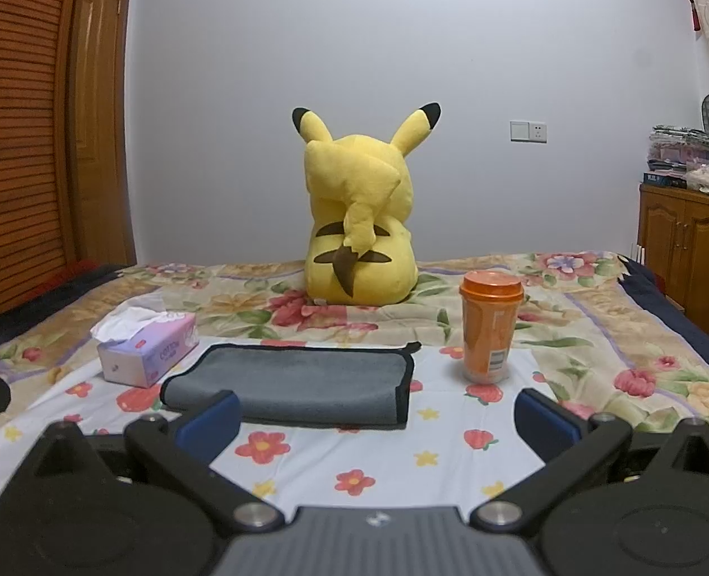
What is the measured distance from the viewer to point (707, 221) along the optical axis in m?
1.101

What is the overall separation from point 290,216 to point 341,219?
1103mm

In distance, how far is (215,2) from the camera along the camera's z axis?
1616 millimetres

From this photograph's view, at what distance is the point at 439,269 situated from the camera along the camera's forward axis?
42.17 inches

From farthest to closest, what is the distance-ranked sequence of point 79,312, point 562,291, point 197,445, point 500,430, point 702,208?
point 702,208 > point 562,291 > point 79,312 > point 500,430 > point 197,445

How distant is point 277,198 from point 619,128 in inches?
65.27

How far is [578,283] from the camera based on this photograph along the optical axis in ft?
3.020

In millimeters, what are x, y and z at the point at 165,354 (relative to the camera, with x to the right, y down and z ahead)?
(-277, 96, 557)

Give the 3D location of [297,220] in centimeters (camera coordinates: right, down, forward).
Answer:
(-26.4, -31.3, 190.1)

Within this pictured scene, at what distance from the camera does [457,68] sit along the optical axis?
1.604 m

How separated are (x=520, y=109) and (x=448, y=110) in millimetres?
329

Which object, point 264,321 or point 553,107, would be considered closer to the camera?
point 264,321

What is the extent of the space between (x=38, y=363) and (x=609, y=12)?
8.016 feet

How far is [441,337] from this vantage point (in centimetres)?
69.5

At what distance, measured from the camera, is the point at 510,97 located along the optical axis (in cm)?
160.6

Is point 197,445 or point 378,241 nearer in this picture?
point 197,445

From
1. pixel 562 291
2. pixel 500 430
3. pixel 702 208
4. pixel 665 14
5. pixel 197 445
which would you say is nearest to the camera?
pixel 197 445

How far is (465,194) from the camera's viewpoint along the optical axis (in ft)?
5.799

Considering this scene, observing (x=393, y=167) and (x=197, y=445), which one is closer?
(x=197, y=445)

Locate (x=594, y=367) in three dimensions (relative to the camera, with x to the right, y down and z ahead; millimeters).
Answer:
(365, 121, 549)

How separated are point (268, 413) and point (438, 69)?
1673mm

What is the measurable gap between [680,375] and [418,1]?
5.849 ft

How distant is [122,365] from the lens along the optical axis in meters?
0.510
